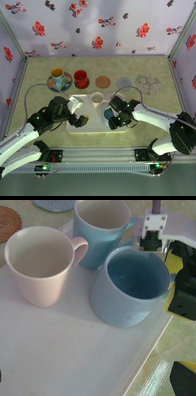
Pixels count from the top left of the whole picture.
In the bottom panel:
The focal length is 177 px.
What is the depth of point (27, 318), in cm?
27.3
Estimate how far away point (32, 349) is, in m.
0.253
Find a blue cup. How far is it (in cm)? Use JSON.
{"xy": [132, 285], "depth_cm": 32.0}
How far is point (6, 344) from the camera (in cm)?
25.2
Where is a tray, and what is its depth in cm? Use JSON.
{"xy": [51, 362], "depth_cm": 24.9}
